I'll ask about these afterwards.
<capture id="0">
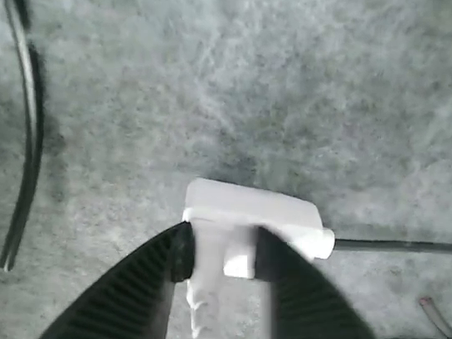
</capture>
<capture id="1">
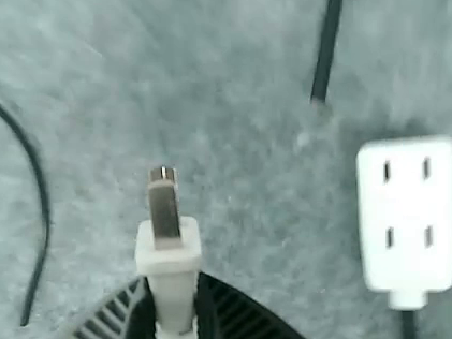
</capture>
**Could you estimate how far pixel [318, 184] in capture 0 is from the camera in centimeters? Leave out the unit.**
13.3

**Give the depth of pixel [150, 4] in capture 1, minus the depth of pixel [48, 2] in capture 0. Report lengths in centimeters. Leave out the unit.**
9.6

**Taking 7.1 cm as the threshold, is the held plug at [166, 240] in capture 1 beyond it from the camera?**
Yes.

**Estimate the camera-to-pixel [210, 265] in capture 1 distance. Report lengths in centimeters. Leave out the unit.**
19.7

